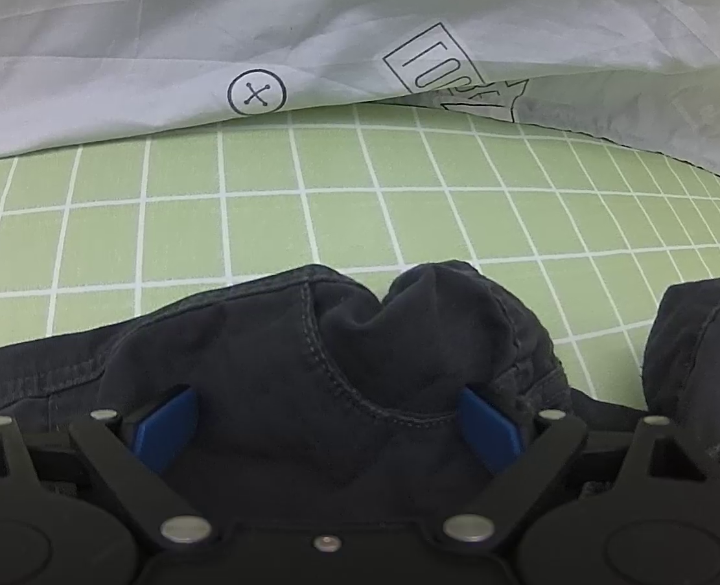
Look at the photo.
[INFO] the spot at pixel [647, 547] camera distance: 4.8cm
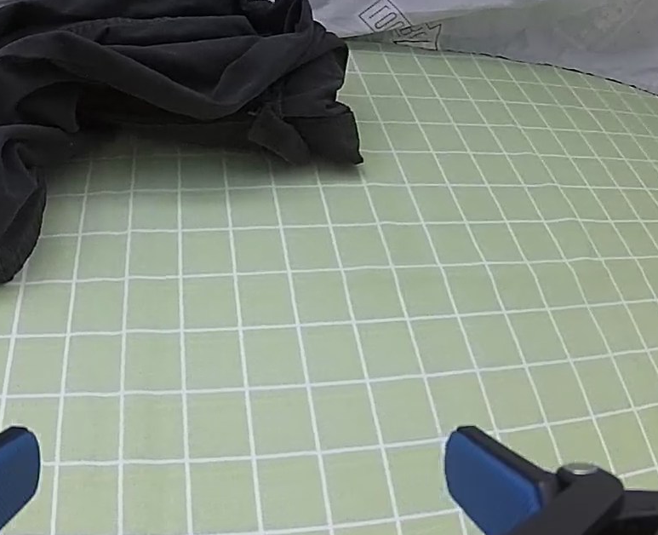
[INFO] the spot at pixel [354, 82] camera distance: 64.5cm
